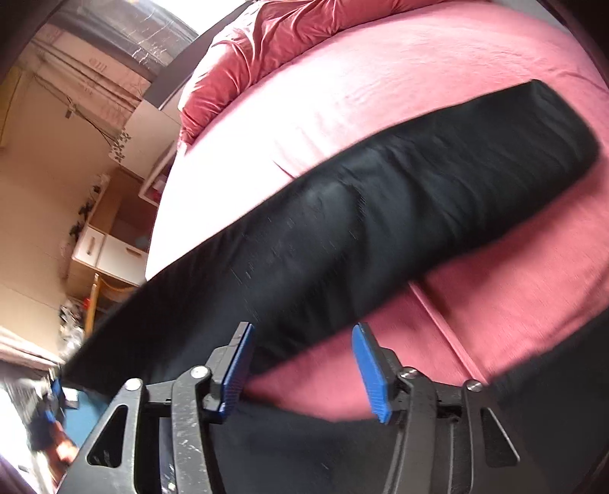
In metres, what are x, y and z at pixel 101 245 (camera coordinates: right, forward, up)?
(-1.240, 1.063, 0.126)

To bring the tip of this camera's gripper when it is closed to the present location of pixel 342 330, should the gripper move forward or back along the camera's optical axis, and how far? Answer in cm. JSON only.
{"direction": "forward", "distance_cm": 4.7}

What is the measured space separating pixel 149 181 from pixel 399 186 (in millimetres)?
1705

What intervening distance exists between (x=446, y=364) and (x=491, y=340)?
0.038 m

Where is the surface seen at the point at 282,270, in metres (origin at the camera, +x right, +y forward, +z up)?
(-0.015, 0.189, -0.004)

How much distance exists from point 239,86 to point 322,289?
2.765ft

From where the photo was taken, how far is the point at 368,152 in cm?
20.2

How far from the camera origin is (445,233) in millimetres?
140

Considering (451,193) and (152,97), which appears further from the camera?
(152,97)

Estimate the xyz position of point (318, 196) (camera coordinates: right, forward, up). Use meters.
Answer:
(0.015, 0.205, 0.062)

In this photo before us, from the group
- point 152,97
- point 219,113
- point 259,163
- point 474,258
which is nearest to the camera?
point 474,258

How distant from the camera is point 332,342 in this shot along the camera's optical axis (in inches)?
7.17

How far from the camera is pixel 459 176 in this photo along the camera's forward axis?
142 millimetres

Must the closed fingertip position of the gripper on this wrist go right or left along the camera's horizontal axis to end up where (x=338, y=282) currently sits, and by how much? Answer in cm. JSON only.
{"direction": "right", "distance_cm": 2.6}

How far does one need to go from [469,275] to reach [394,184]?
0.302 feet

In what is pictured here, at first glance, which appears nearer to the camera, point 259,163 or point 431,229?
point 431,229

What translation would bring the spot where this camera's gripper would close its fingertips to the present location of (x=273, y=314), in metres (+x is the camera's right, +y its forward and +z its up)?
(-0.023, 0.054, -0.002)

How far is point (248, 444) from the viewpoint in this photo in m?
0.179

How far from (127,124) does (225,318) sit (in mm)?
1754

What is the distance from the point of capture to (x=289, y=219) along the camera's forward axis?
210 millimetres

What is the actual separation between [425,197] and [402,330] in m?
0.100

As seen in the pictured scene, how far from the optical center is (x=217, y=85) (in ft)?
2.030

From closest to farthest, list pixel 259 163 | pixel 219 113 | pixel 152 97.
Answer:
pixel 259 163 < pixel 219 113 < pixel 152 97

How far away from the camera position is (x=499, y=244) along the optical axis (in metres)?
0.130

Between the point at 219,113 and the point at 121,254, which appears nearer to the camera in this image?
the point at 219,113

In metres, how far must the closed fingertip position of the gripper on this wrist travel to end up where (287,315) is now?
0.053

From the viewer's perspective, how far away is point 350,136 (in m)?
0.267
